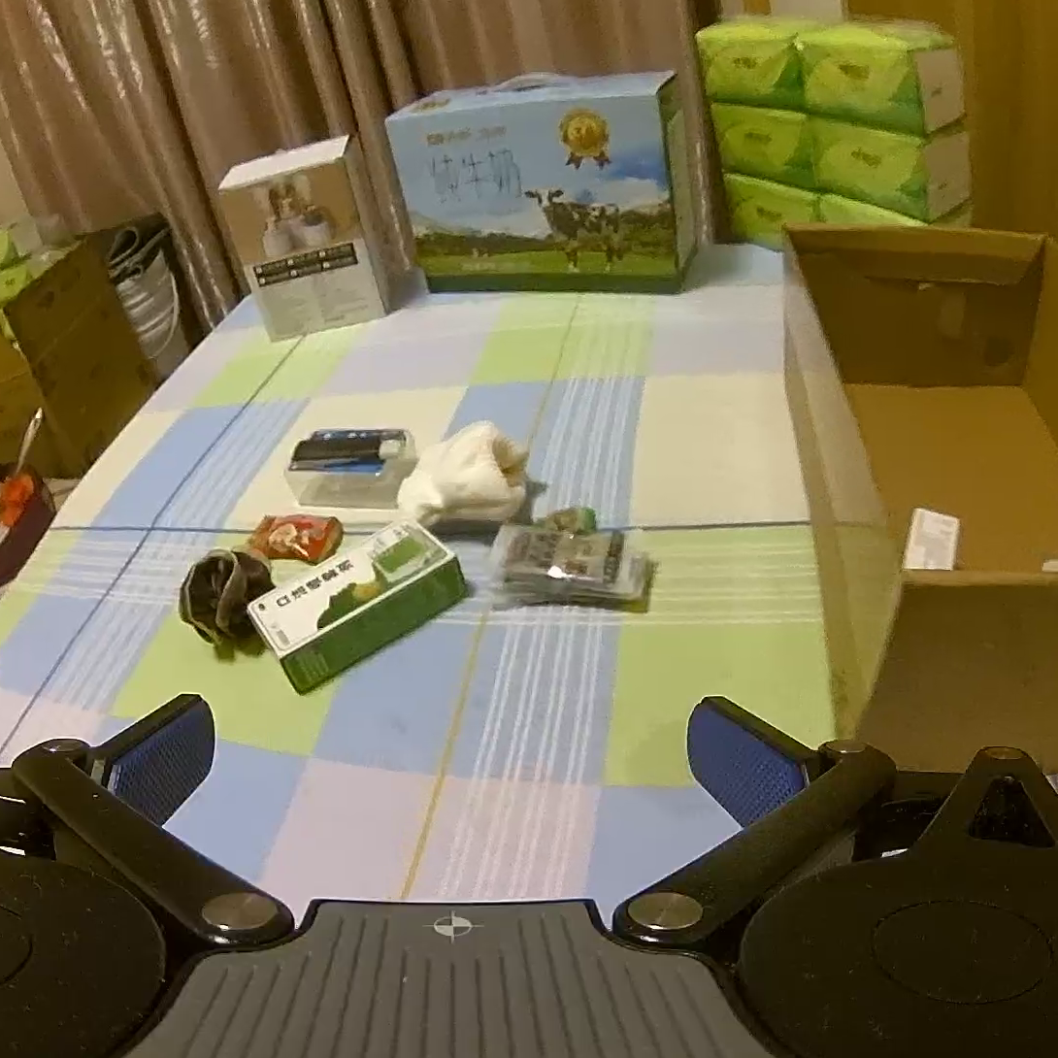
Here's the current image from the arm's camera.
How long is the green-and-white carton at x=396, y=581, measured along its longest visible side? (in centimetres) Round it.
11cm

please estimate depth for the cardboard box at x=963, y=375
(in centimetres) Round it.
44cm

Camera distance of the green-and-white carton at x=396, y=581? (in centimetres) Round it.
40cm

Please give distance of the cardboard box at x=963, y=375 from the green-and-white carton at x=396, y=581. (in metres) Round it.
0.44m

